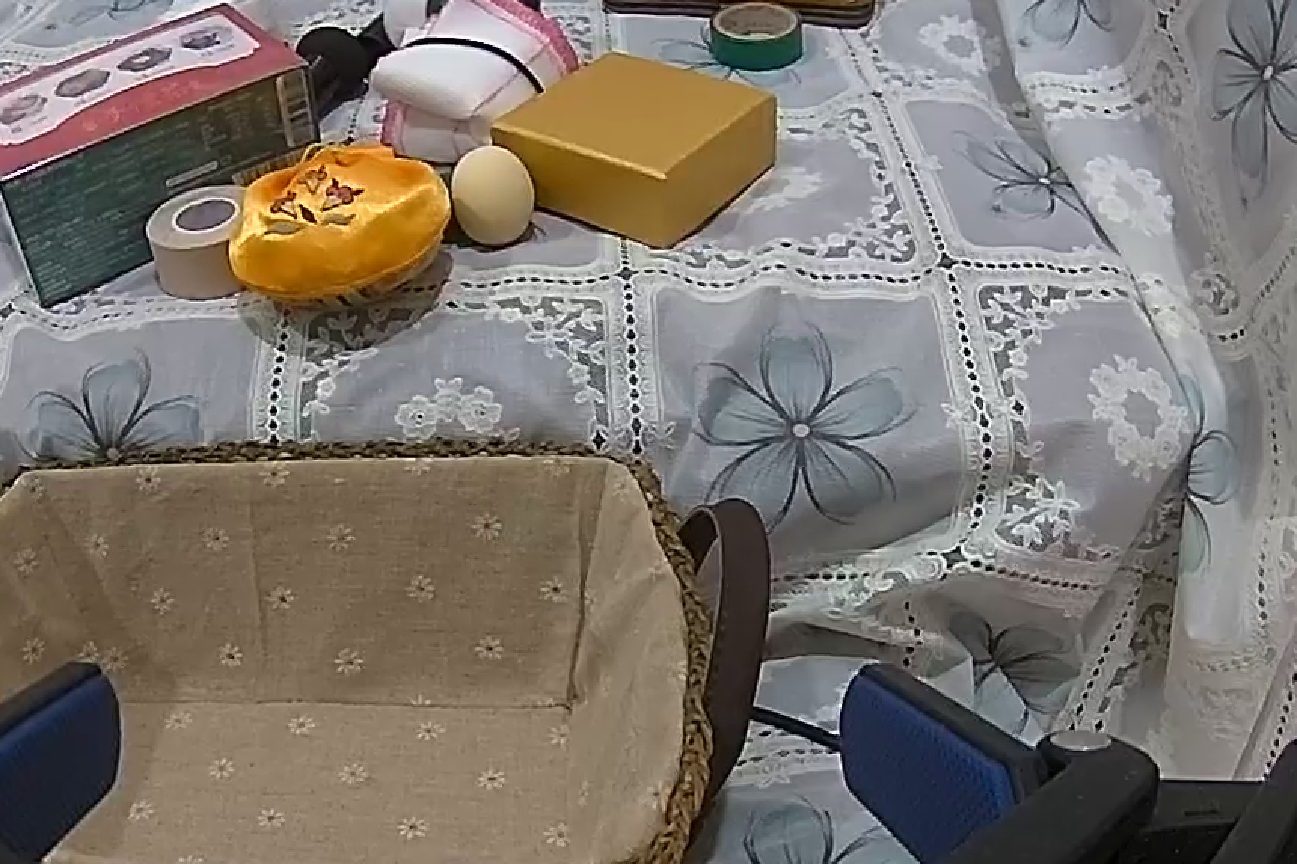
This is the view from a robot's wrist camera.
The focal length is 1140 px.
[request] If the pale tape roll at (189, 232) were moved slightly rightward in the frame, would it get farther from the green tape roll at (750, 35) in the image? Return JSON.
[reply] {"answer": "no"}
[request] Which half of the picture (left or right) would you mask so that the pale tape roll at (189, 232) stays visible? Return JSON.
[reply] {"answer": "right"}
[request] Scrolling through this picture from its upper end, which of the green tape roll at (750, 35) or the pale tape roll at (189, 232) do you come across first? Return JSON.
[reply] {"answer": "the green tape roll"}
